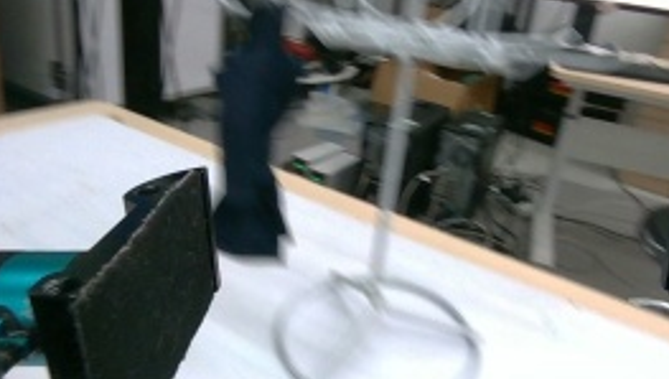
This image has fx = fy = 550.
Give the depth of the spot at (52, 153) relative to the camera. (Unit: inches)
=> 23.4
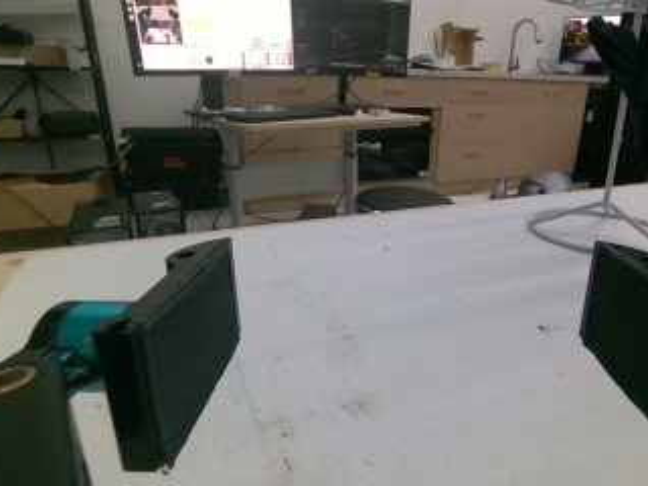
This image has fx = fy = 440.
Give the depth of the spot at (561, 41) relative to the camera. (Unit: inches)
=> 128.9
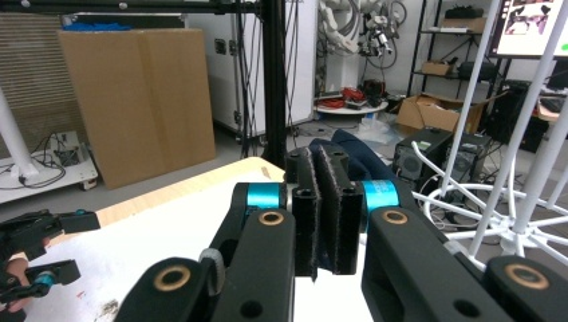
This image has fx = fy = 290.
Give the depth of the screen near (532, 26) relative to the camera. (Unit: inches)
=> 49.1
